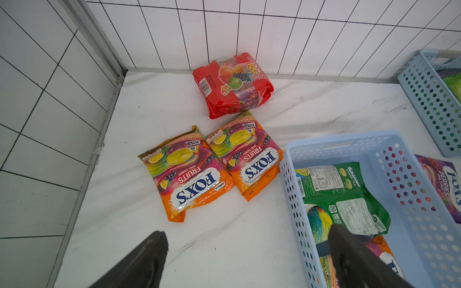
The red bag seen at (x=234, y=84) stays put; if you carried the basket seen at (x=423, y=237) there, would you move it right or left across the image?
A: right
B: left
B
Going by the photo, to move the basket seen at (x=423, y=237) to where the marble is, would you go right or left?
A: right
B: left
B
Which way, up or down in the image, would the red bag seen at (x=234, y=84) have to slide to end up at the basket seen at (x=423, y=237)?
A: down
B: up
A
